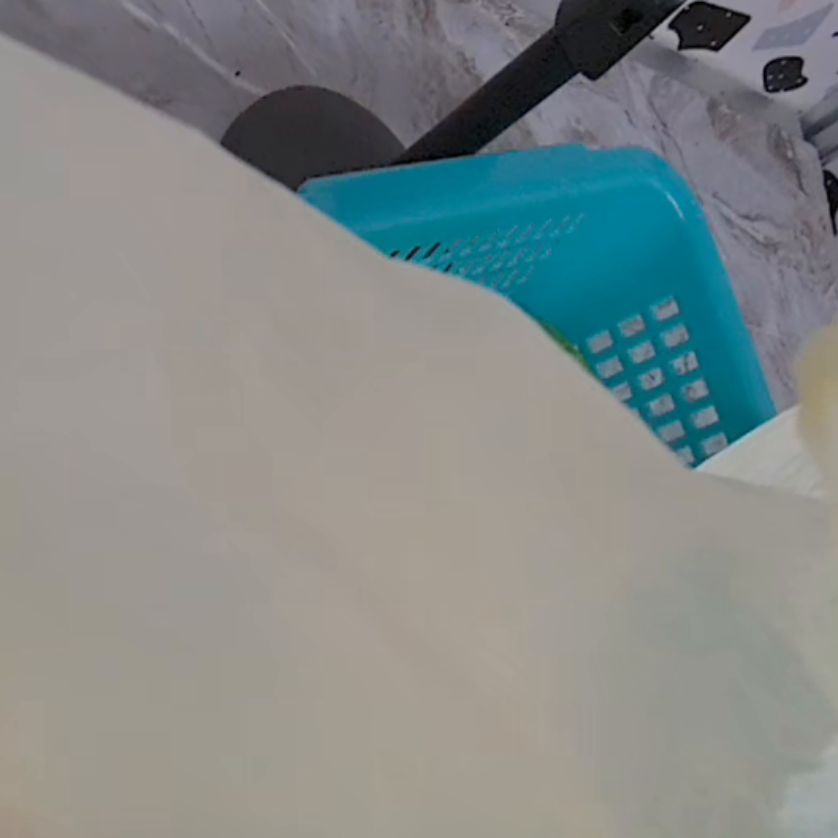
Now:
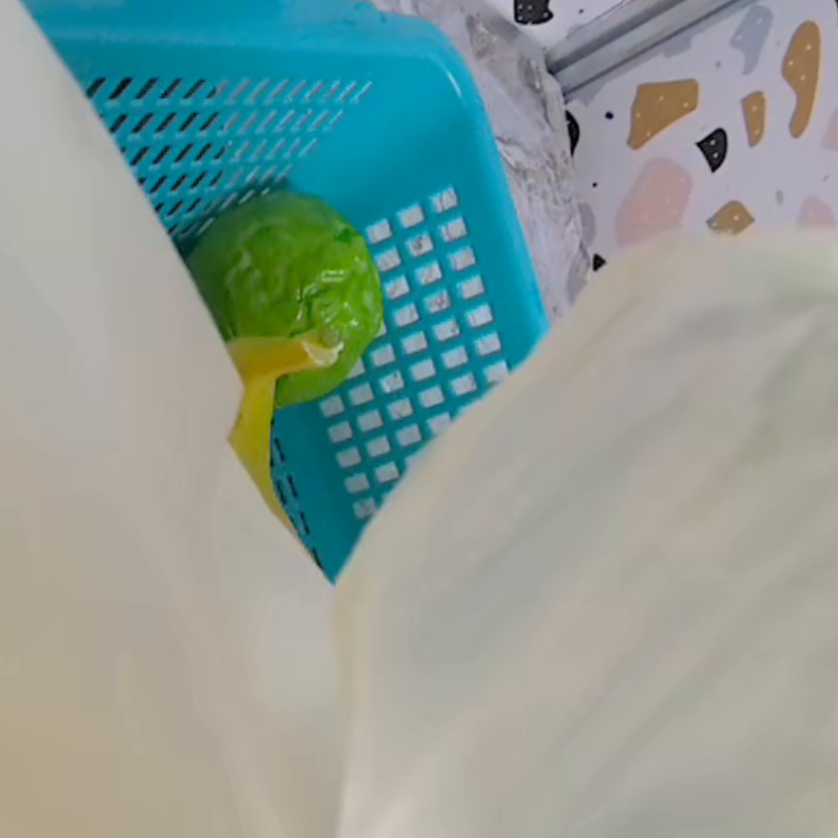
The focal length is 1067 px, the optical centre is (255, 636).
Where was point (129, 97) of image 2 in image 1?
hidden
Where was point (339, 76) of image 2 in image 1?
[554, 216]
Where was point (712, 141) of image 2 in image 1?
out of view
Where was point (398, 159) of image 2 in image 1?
[617, 276]
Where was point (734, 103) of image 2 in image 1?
out of view
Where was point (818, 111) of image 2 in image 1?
out of view
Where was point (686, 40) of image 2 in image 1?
out of view
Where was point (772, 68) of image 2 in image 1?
out of view
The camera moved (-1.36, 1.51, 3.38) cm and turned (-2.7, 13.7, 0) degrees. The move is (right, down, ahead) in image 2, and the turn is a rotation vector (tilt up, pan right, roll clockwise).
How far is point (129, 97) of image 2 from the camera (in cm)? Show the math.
In image 1: hidden, so can't triangulate
Depth ≈ 28.0 cm
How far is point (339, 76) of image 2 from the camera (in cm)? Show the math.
In image 1: (554, 216)
Lens distortion: small, but non-square pixels can throw off triangulation
Depth ≈ 34.9 cm
